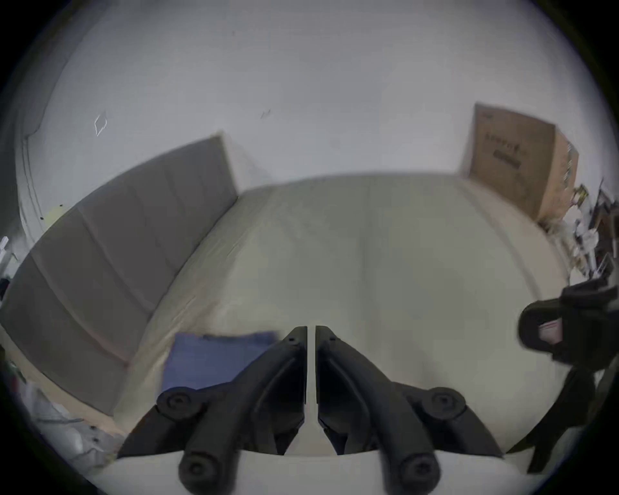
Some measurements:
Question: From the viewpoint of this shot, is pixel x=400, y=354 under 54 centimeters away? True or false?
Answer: true

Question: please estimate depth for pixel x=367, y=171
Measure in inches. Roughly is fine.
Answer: roughly 37 inches

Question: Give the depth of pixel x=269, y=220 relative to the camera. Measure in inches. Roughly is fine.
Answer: roughly 25 inches

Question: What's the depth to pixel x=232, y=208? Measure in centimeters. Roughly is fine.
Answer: roughly 82 centimeters

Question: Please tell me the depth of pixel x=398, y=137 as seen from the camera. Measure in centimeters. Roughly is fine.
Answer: roughly 79 centimeters

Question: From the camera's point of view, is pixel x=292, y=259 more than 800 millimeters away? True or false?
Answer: false

